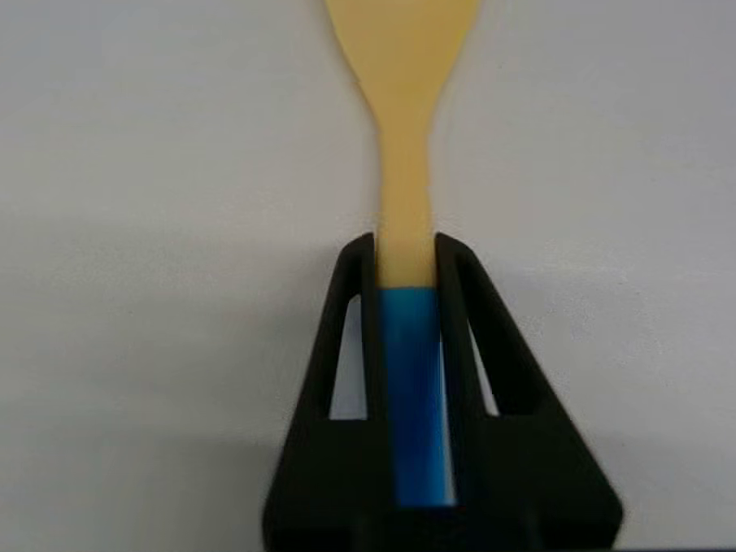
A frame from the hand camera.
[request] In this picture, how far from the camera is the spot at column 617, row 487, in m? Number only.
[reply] 0.117
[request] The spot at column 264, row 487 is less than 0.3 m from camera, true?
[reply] Yes.
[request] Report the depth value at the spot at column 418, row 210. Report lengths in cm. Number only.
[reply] 11.9
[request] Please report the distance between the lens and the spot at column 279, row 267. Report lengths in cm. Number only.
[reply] 12.0
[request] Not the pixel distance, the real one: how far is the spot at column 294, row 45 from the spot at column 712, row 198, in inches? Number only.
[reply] 4.1
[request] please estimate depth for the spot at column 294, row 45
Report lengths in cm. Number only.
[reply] 12.3
